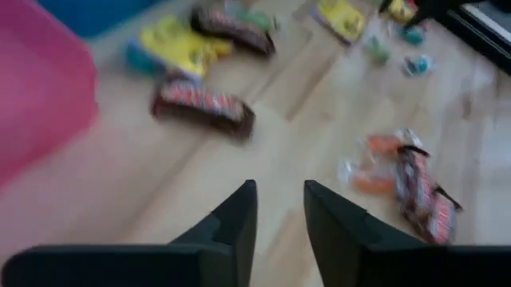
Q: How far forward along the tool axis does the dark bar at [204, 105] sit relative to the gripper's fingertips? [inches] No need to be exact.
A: 5in
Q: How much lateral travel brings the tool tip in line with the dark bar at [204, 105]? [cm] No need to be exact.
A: Left: 6cm
